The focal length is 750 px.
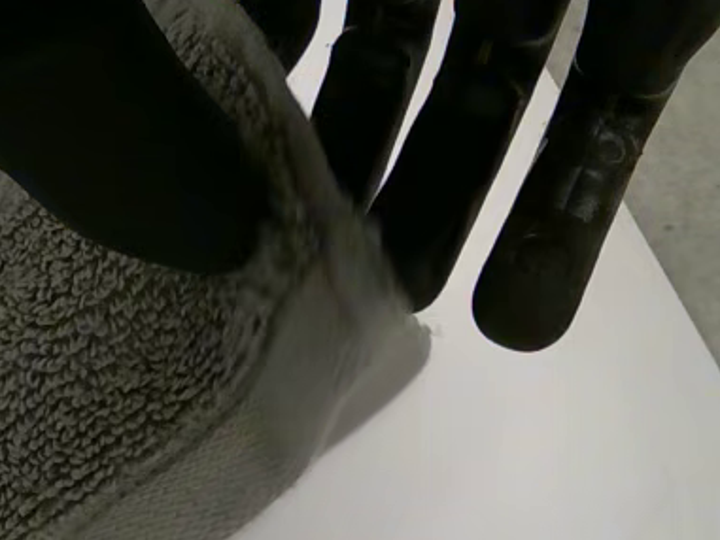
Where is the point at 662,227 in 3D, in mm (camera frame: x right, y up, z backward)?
(232, 32, -600)

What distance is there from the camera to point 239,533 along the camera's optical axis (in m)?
0.226

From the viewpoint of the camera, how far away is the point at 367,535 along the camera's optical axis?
0.862 ft

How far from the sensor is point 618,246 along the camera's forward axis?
1.843 feet

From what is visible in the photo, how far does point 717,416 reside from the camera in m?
0.548

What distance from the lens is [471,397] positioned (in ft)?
1.120

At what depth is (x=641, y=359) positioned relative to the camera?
49.6 cm

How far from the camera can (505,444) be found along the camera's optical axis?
0.343 meters

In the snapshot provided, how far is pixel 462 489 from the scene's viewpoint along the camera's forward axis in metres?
0.309

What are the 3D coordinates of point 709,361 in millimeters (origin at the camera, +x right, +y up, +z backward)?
(264, -71, -586)

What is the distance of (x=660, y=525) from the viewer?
0.417m

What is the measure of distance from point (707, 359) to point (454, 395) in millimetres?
335

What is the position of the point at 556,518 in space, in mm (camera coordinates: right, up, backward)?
(91, -116, -347)
